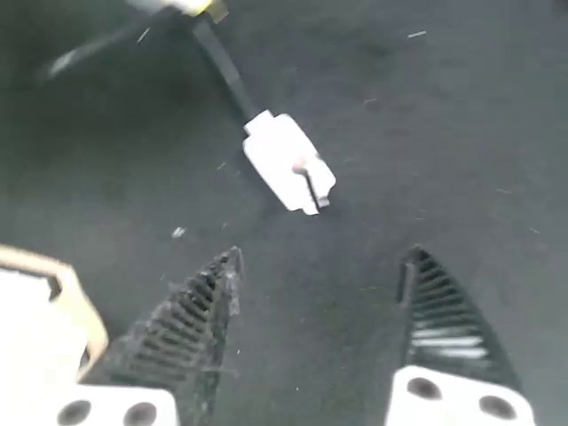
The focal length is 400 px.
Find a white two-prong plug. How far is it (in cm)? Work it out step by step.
Position in the image: (282, 154)
Edge pixels: (256, 117), (321, 207)
Size in pixels = √((321 − 256)² + (207 − 117)²) = 111 px
Physical size ≈ 7.1 cm
Distance = focal length × physical size / size in pixels = 400 × 7.1 / 111 = 25.6 cm
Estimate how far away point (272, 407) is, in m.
0.310
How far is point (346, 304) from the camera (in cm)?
29.1
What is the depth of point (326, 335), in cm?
29.7
